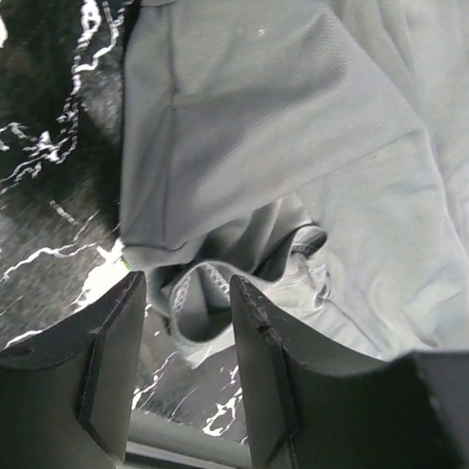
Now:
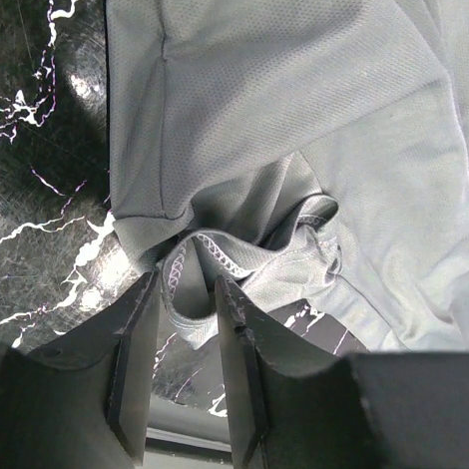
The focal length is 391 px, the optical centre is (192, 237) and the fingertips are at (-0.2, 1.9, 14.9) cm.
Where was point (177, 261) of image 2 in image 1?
[182, 288]
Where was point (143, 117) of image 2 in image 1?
[150, 157]
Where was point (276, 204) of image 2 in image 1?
[271, 235]
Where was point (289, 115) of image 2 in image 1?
[284, 161]
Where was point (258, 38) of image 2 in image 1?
[258, 92]
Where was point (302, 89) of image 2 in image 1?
[296, 138]
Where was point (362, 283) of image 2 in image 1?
[350, 308]
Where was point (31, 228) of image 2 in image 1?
[47, 253]
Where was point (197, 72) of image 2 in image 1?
[202, 120]
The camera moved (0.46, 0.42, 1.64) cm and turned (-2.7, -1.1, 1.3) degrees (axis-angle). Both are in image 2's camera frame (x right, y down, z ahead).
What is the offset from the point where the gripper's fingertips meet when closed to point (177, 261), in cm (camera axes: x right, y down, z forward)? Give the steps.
In image 1: (182, 288)
Lens distortion: small, but there's too little parallax to triangulate reliably
Estimated depth ≈ 15.4 cm
Right of the camera = (x - centre x) × depth / focal length = (177 - 192) × 15.4 / 391 = -0.6 cm
Down from the camera = (y - centre y) × depth / focal length = (261 - 237) × 15.4 / 391 = 0.9 cm
From the fingertips = (right, down, depth) - fingertips = (-0.6, 0.9, 15.4) - (-0.2, 1.9, 14.9) = (-0.4, -1.0, 0.5) cm
Is that point where the fingertips would close? maybe
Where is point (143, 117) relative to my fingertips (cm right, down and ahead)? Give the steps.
In image 1: (150, 157)
Lens distortion: small
Without the rotation = (150, 157) rotated by (2.7, 1.1, -1.3) degrees = (155, 139)
Shift in y = 139 - 117 = 22 px
Pixels from centre = 139 - 237 = -98 px
Depth = (focal length × move down - pixels from centre × move ahead) / shift = (391 × 0.42 - (-98) × 1.64) / 22 = (164.22 - (-160.72)) / 22 = 324.94 / 22 = 14.8 cm
Right of the camera = (x - centre x) × depth / focal length = (143 - 192) × 14.8 / 391 = -1.9 cm
Down from the camera = (y - centre y) × depth / focal length = (117 - 237) × 14.8 / 391 = -4.5 cm
From the fingertips = (right, down, depth) - fingertips = (-1.9, -4.5, 14.8) - (-0.2, 1.9, 14.9) = (-1.7, -6.4, -0.1) cm
Is that point where the fingertips would close? no
